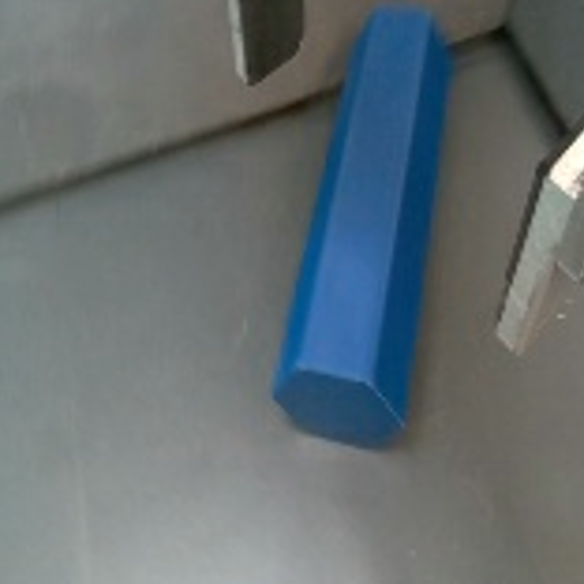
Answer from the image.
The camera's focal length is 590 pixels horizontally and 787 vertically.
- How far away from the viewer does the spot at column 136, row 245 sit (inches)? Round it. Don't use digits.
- Eleven inches
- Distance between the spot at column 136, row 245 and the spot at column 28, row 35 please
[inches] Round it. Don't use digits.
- Four inches
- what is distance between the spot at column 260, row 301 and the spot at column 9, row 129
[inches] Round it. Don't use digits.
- Five inches
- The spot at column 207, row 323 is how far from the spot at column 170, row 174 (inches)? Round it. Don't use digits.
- Three inches
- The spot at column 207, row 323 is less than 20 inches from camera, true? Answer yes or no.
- Yes
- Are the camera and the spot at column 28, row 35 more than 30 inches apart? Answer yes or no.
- No
